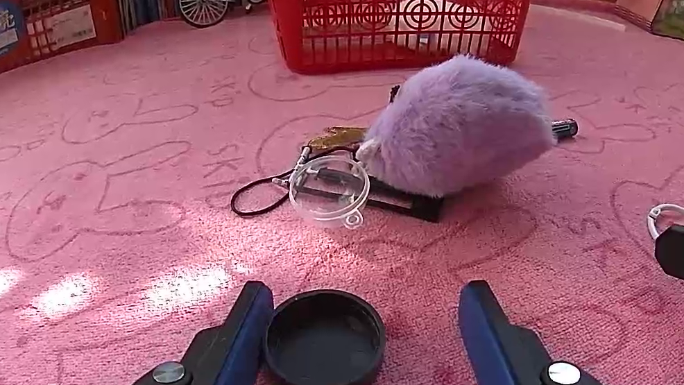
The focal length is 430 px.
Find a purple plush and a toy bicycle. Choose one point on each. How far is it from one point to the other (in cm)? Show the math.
Purple plush: pixel (466, 121), depth: about 12.0 cm
Toy bicycle: pixel (204, 2), depth: about 43.9 cm
Gap across the image: about 28.5 cm
Depth gap = 43.9 - 12.0 = 31.9 cm
Total distance = sqrt(gap across the image^2 + depth gap^2) = sqrt(28.5^2 + 31.9^2) = 42.8 cm
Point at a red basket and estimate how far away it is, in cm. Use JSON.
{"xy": [347, 8], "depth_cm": 26.0}
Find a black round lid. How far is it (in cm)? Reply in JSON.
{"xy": [324, 340], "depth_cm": 11.6}
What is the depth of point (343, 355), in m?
0.111
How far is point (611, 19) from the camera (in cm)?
52.1
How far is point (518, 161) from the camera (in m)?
0.136
